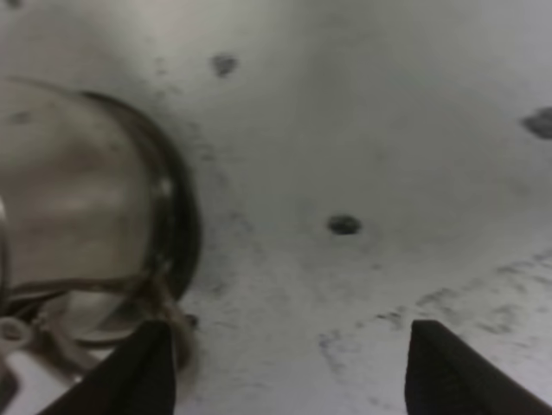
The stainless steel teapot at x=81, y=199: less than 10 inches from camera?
yes

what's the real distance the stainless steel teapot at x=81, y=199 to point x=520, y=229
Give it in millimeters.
Roughly 130 millimeters in a straight line.

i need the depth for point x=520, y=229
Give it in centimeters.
The depth is 16.3 centimeters.

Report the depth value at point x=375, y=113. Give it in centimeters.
About 17.2 centimeters from the camera.

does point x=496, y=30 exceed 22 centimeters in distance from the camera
no

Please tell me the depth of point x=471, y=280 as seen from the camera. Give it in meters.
I'd estimate 0.168 meters.

